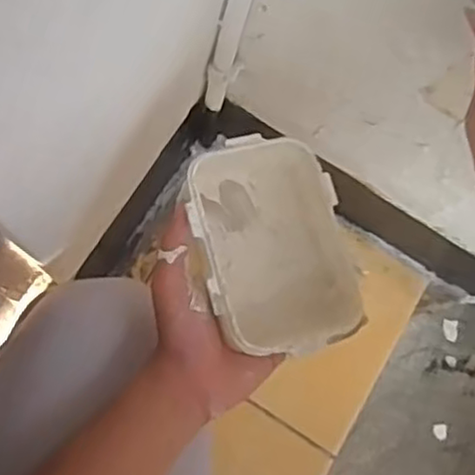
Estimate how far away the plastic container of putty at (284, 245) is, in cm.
48.3
